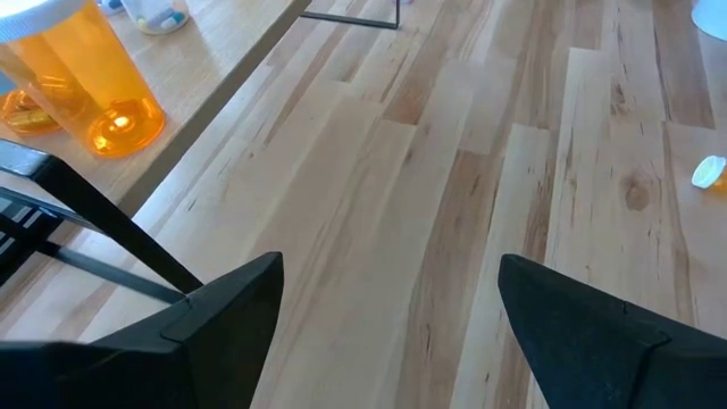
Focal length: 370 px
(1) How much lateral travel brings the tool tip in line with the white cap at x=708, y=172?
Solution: right by 10.7 in
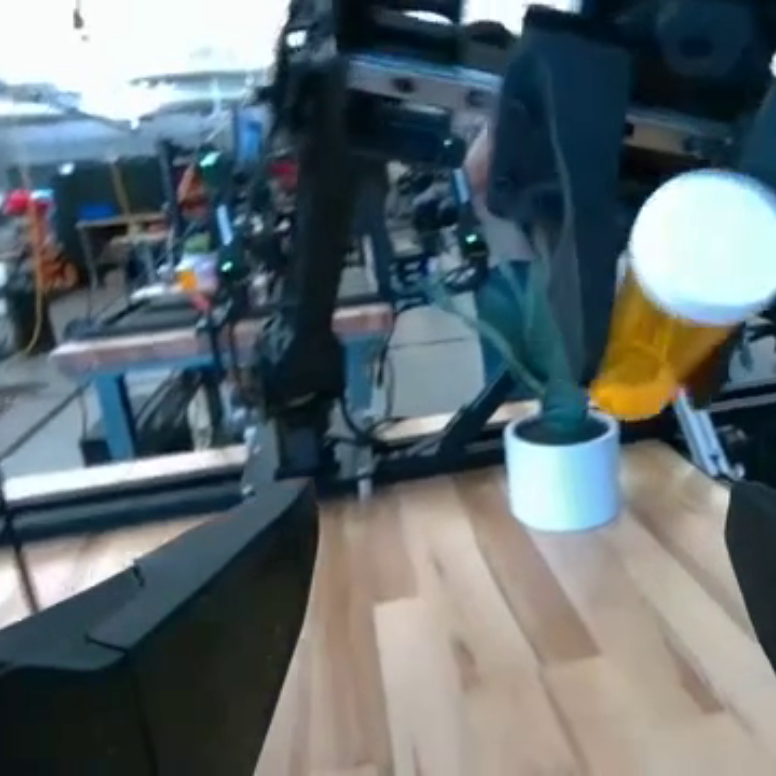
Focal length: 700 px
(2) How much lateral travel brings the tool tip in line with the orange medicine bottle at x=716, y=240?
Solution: right by 1.5 in
